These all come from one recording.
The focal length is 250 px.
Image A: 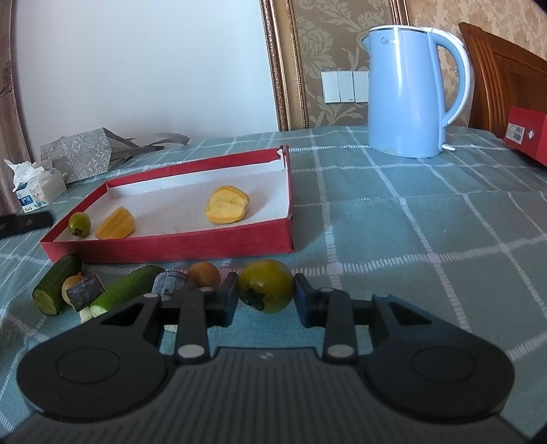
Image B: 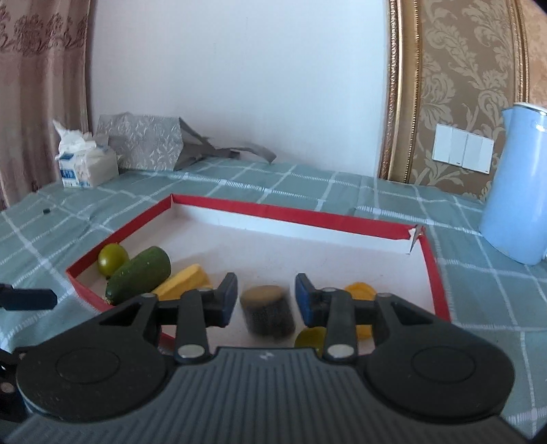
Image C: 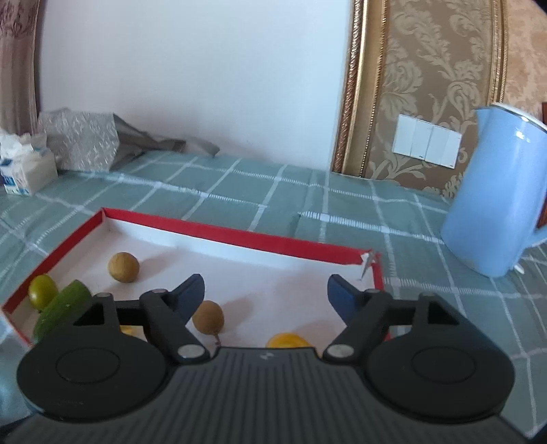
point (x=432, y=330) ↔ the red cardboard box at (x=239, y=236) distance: 210 mm.
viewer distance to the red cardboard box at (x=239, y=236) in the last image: 253 mm.
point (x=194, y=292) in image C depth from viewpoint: 116 mm.
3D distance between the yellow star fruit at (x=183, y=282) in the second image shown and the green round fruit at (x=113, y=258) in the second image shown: 84 mm.
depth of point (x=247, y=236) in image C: 252 mm.
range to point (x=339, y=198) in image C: 412 mm.
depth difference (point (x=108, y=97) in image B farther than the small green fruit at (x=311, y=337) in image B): 757 mm.
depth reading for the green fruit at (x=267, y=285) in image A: 125 mm.
